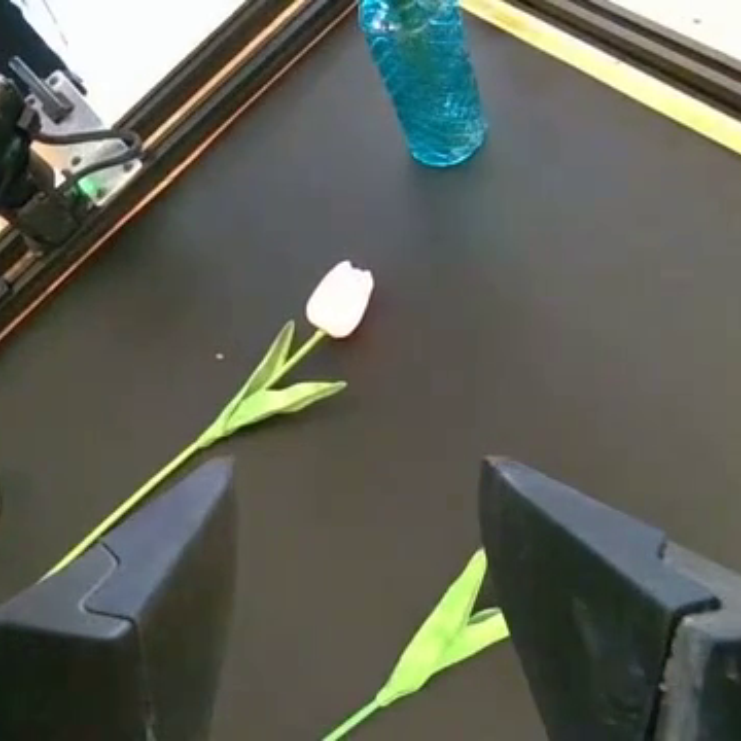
**Relative to the hand, does the green leaf at (268, 402) fall on the left or right?**
Left

**How far is the bloom at (342, 297) beyond where the jaws currently end, along the gripper axis? Roughly is fine. Don't use digits.**
Thirty-one centimetres

**What is the remaining forward travel for the fingers to reach the green leaf at (268, 402)? Roughly is fine. Don't use digits.**
Twenty-nine centimetres

